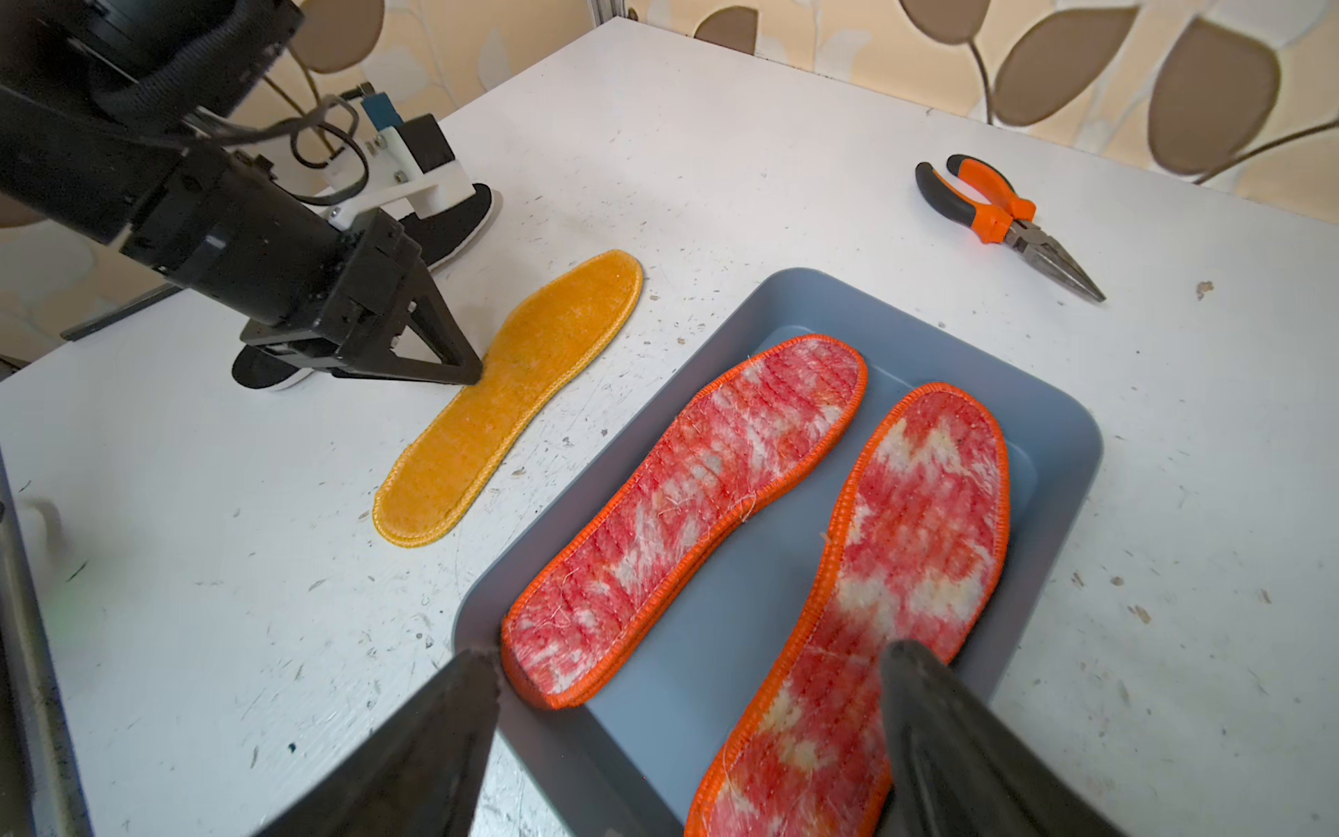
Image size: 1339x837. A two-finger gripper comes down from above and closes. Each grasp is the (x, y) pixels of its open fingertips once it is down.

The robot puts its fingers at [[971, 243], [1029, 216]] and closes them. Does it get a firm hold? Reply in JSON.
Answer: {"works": true}

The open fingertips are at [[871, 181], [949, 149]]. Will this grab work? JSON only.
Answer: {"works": false, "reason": "misses"}

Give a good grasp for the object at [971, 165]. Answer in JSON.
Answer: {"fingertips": [[956, 239], [1039, 218]]}

